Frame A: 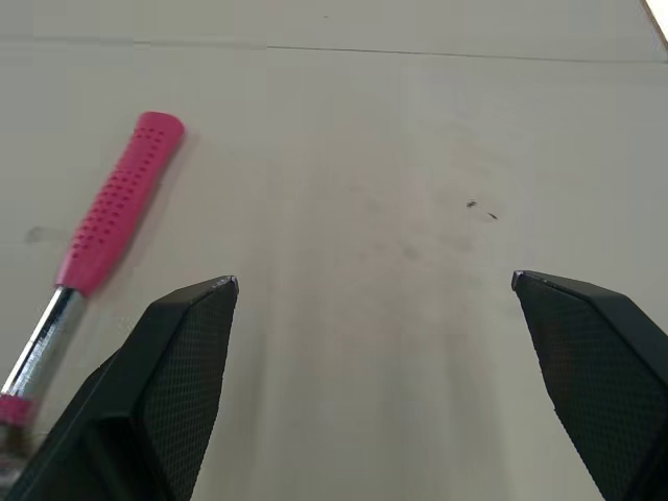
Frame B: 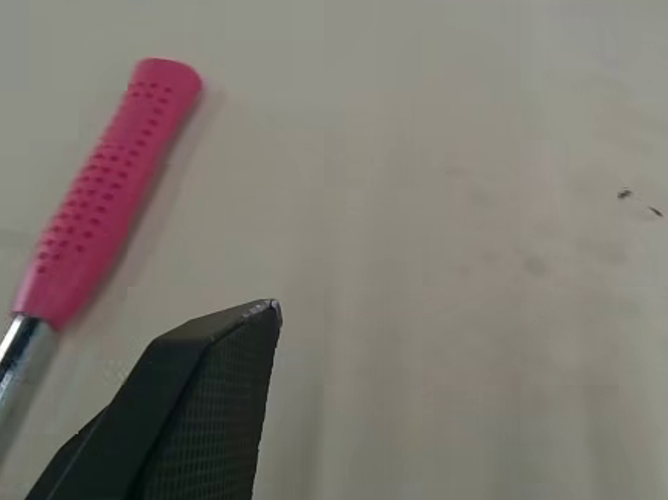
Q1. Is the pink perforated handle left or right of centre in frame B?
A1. Left

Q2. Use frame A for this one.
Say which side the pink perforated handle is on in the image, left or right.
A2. Left

